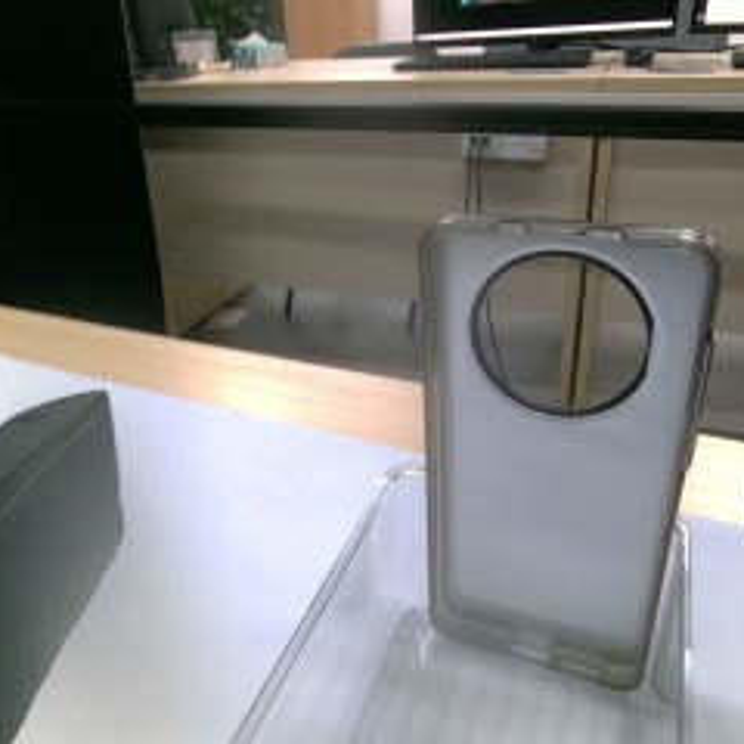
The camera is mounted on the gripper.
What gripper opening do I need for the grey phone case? Approximately 3.1 in.
